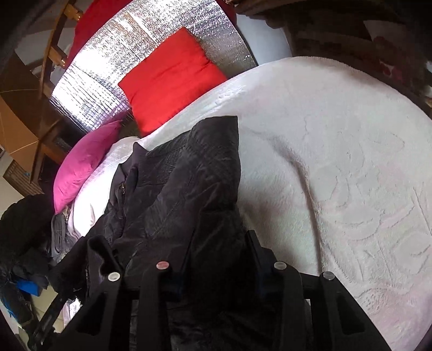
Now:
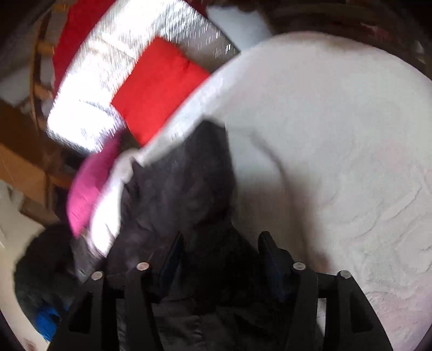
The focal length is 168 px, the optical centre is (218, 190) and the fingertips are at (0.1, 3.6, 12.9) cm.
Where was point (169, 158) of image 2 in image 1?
[178, 145]
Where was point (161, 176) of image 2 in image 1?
[167, 162]
